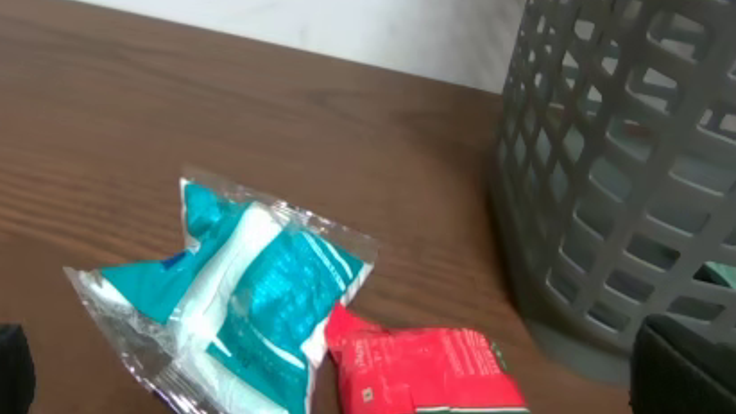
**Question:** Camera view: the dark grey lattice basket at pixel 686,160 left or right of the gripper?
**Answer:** Right, judging by the image.

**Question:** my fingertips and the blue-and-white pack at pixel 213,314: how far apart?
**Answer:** The gap is 14.0 cm.

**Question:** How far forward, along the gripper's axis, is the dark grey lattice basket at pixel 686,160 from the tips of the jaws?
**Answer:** Around 12.8 cm forward.

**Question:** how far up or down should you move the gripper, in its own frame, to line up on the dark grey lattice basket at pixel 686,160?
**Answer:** Shift 2.8 cm down.

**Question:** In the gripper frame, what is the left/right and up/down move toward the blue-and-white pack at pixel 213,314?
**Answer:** Move the gripper 3.6 cm left and 8.4 cm down.

